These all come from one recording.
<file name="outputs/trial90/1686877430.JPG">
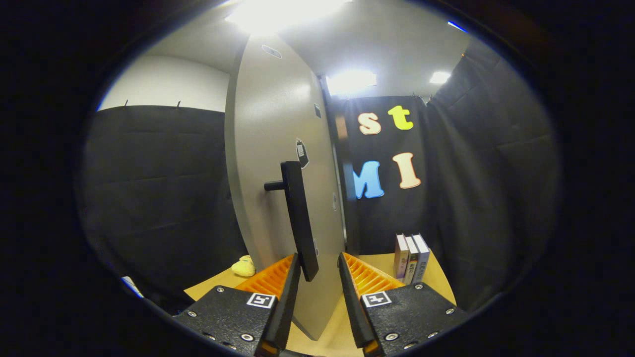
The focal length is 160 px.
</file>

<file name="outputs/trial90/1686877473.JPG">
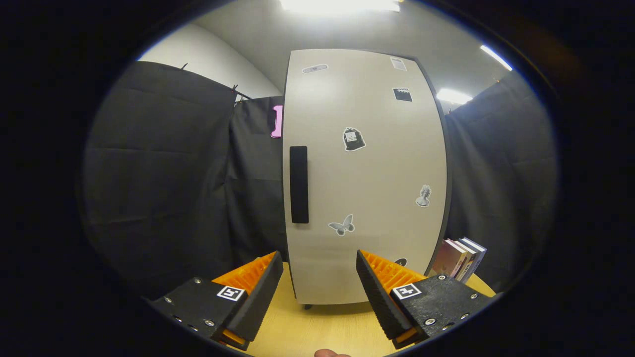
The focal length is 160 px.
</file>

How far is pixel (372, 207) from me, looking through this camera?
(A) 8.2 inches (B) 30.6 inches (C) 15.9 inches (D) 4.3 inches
A
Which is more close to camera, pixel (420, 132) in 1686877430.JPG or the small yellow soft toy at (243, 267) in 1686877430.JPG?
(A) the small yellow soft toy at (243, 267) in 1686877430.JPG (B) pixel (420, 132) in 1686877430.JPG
A
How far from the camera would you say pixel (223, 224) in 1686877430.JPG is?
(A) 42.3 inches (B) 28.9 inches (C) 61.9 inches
A
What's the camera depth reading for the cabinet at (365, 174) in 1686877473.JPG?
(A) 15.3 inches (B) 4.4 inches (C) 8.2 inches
C
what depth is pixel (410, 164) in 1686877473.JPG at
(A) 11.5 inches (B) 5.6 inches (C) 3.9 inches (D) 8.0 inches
D
